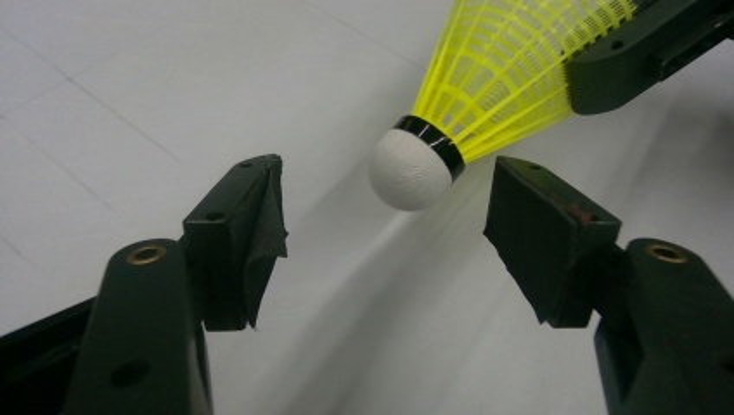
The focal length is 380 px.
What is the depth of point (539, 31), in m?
0.109
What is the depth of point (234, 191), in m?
0.078
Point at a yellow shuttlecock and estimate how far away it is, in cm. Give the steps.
Pixel: (492, 97)
Endpoints: (435, 55), (546, 125)
Size in the image = √((546 - 435)² + (125 - 55)²) = 131 px
Actual size ≈ 4.2 cm
Distance from the camera = focal length · actual size / size in the image = 380 · 4.2 / 131 = 12.2 cm
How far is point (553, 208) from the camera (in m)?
0.076
